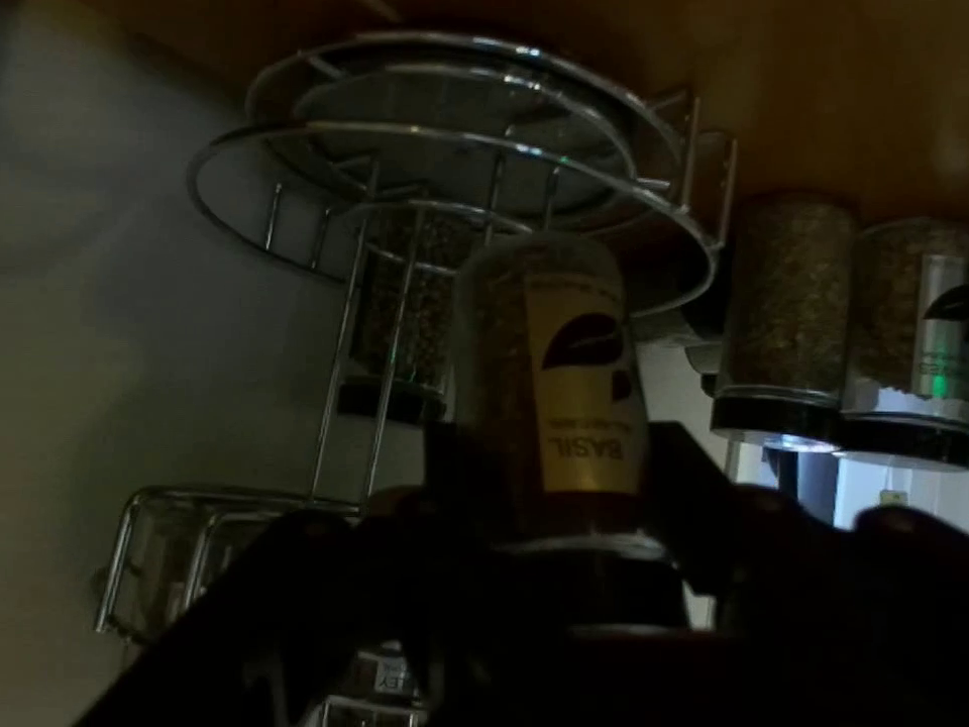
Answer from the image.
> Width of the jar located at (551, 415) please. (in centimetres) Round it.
4 centimetres, roughly.
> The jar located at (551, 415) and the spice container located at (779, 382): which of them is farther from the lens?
I'd go with the spice container.
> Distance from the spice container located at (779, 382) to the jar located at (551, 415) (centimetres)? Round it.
Around 15 centimetres.
